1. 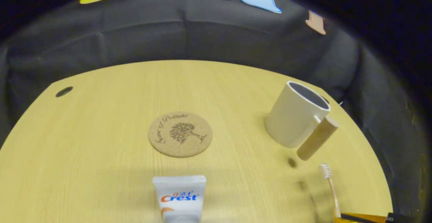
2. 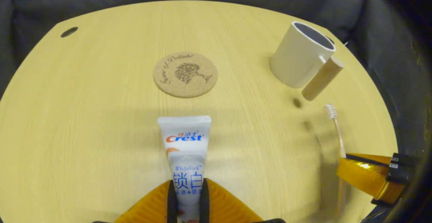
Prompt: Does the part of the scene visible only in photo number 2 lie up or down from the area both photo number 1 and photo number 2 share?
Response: Down

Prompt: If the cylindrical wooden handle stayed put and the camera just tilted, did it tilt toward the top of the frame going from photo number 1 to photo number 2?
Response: No

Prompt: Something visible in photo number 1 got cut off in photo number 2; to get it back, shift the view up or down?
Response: Up

